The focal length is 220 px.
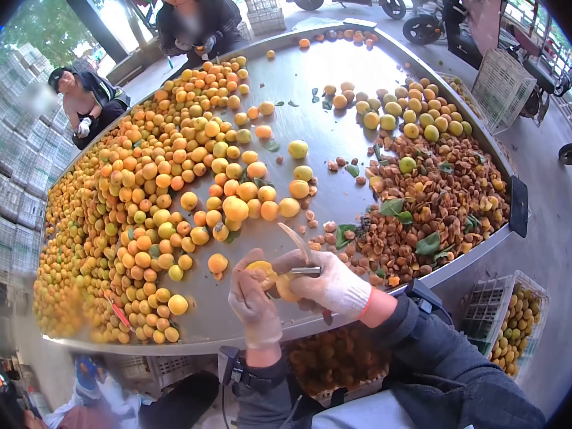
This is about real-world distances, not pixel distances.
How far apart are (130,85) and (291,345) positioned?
11.450ft

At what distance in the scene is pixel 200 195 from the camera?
0.58 meters

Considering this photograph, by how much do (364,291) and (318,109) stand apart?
1.753 ft

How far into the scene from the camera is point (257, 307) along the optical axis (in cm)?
26.5

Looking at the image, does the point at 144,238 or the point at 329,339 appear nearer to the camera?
the point at 144,238

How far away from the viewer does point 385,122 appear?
0.52 meters

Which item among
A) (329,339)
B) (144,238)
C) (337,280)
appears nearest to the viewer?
(337,280)

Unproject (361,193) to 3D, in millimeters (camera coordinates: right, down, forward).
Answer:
(173, -48, 482)

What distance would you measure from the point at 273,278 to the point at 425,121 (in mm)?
585

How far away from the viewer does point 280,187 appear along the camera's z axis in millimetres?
542

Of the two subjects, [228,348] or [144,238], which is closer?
[228,348]

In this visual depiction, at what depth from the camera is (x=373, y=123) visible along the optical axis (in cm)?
51.5

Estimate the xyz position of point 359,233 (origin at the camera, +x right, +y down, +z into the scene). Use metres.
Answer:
(0.154, 0.039, 0.443)

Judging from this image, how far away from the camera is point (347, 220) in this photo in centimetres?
46.4

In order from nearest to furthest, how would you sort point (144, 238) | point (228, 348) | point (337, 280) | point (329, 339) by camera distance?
point (337, 280) → point (228, 348) → point (144, 238) → point (329, 339)

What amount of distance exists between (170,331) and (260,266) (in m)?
0.34

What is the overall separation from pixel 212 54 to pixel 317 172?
3.443 ft

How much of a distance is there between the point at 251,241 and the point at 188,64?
127.2 cm

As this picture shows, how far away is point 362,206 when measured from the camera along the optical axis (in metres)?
0.47

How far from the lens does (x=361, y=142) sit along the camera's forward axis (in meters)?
0.54

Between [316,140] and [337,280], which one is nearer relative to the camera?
[337,280]

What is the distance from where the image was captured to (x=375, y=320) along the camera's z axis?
10.19 inches

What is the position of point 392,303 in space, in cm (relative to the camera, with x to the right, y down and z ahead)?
(14.5, 12.0, 25.6)
